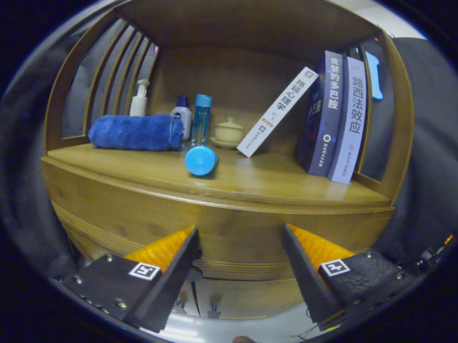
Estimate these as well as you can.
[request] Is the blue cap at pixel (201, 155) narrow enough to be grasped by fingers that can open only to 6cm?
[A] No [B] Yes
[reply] B
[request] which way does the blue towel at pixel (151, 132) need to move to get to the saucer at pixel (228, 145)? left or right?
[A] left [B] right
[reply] B
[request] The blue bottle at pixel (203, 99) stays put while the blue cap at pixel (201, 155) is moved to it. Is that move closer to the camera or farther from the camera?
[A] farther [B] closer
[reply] A
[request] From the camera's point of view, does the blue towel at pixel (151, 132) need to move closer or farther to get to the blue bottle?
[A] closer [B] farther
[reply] B
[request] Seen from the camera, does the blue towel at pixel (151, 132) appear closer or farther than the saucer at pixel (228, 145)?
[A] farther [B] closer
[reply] B
